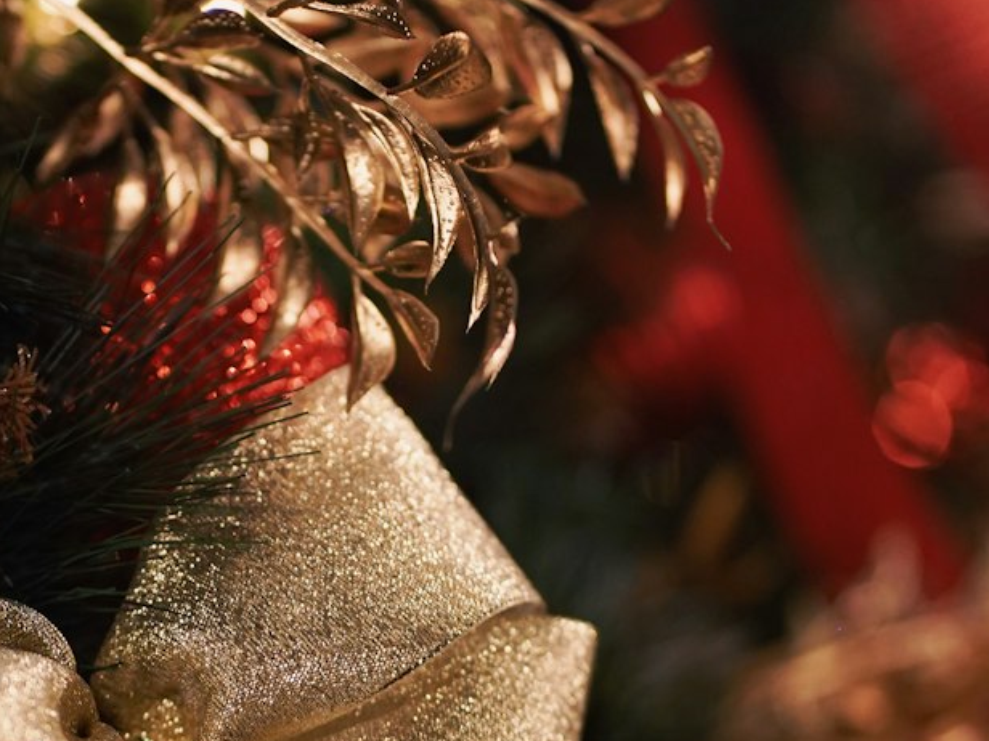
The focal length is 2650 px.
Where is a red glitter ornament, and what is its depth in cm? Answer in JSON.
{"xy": [191, 307], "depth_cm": 47.2}
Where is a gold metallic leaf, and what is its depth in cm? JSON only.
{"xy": [492, 326], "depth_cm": 45.6}
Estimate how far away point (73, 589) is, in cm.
46.9
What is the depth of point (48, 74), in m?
0.559
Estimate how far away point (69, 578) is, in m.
0.467
